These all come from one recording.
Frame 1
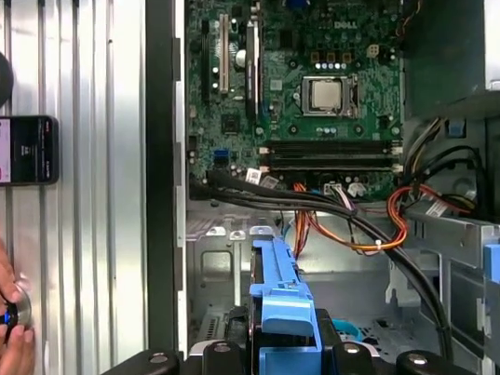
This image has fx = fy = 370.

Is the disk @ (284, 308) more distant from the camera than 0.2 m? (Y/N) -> N
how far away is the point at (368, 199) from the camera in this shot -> 0.419 m
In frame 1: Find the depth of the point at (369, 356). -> 0.106 m
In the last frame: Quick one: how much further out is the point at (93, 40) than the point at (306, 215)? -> 0.069 m
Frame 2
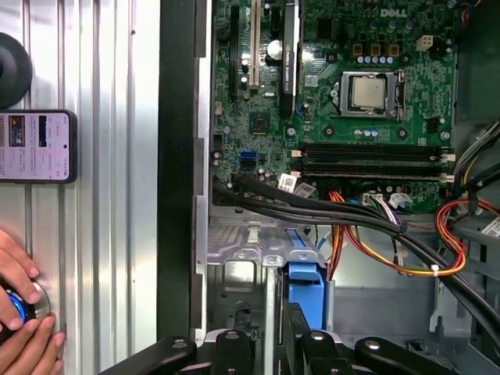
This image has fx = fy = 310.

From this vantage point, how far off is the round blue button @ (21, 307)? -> 0.327 m
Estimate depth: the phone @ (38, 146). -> 0.333 m
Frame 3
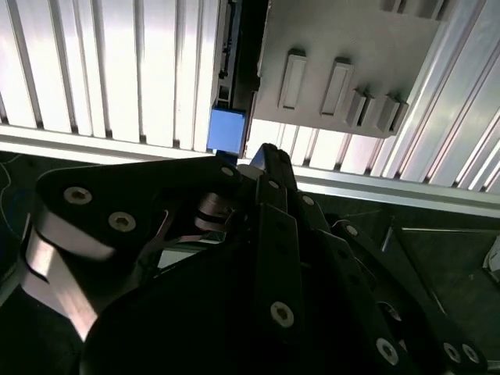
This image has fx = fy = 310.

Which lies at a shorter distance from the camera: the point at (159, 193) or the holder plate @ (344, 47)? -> the point at (159, 193)
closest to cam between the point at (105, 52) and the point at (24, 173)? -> the point at (105, 52)
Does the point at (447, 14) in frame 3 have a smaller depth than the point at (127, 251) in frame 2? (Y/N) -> Y
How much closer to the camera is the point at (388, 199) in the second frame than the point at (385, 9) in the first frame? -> 0.107 m
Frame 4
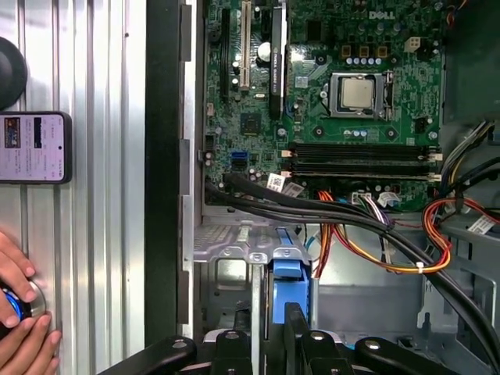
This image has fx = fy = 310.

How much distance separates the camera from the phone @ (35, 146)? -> 0.339 m
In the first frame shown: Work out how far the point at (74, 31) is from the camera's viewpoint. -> 0.429 m
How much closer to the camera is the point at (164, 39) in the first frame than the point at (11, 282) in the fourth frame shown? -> 0.071 m
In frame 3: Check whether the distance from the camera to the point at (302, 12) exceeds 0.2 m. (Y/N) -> Y
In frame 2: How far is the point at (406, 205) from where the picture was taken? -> 0.314 m
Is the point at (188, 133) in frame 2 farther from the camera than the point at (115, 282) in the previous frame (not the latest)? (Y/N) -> Y
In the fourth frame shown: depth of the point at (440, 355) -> 0.313 m
